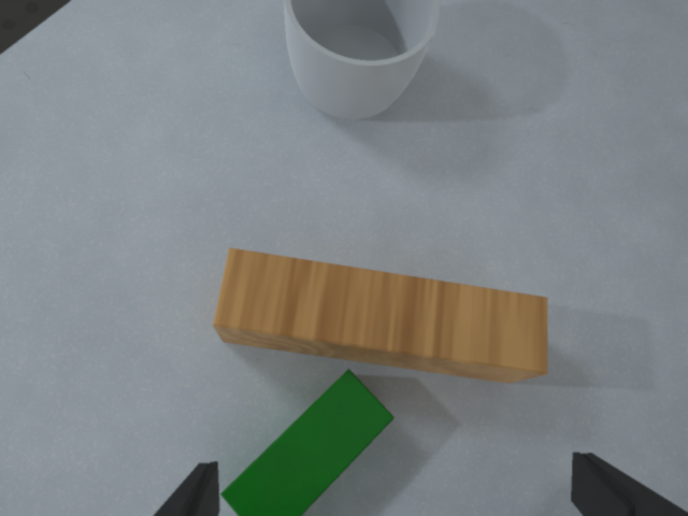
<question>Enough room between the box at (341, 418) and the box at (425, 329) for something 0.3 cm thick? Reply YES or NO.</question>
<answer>YES</answer>
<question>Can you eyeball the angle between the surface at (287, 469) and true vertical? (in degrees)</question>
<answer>90</answer>
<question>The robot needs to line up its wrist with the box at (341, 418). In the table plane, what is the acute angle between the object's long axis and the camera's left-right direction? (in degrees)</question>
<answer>44</answer>
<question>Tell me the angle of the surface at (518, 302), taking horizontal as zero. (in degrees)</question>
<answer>0</answer>
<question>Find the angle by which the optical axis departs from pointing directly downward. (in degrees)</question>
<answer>20</answer>
